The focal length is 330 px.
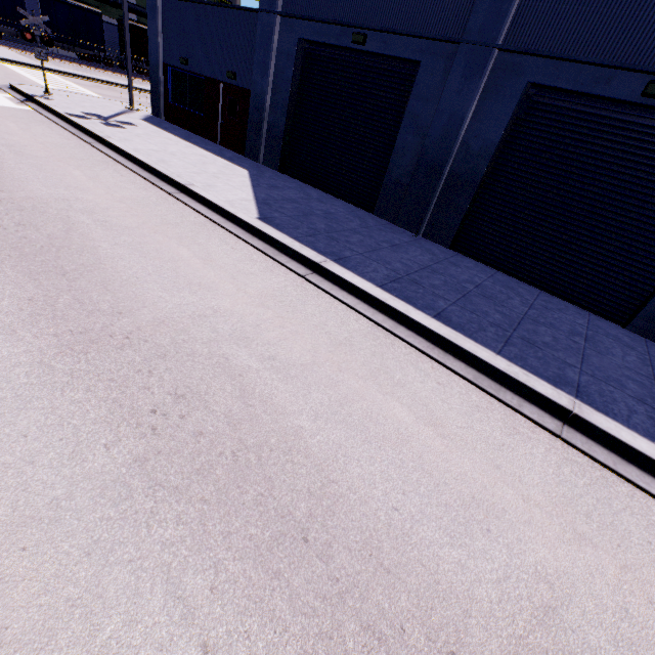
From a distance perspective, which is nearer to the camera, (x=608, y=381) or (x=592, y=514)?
(x=592, y=514)

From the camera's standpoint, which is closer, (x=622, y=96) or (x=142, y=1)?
(x=622, y=96)

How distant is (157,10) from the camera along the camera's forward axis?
1523 cm

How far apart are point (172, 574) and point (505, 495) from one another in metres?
3.30

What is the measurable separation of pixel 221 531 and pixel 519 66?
37.0 ft

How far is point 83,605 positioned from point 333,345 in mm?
3728

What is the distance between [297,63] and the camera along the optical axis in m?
12.0

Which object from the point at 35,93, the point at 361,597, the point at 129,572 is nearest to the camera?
the point at 129,572

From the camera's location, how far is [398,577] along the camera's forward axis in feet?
8.80

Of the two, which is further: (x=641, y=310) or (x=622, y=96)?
(x=641, y=310)

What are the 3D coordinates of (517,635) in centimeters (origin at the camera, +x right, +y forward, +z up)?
(148, 256, -240)

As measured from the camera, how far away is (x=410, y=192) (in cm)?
1048

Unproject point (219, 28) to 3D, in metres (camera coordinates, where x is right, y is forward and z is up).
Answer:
(-4.46, 13.52, 12.36)

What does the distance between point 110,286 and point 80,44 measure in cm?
4790

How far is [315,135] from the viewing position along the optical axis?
12633mm

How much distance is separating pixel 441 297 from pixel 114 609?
6687 millimetres

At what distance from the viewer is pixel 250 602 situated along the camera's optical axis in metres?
2.33

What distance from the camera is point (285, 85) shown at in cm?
1241

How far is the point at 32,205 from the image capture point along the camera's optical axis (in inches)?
253

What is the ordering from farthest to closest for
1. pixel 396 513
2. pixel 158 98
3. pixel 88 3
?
pixel 88 3
pixel 158 98
pixel 396 513

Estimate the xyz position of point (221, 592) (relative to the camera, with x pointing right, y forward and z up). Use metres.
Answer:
(-0.75, 2.33, -1.89)

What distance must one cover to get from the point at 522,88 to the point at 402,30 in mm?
3787

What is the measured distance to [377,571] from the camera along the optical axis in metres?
2.68
